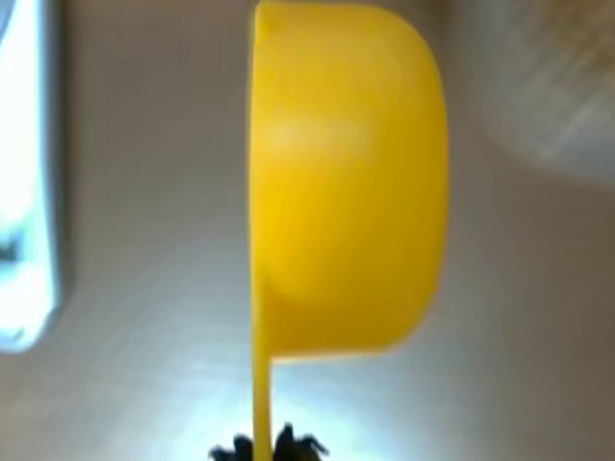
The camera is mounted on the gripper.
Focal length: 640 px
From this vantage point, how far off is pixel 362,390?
25.8cm
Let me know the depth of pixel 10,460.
28.7cm
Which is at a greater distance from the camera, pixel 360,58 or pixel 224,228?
pixel 224,228
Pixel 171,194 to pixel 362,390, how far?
11.1cm
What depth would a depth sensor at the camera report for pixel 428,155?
10.0cm
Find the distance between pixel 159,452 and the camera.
27.5cm
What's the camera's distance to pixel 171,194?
25.8cm
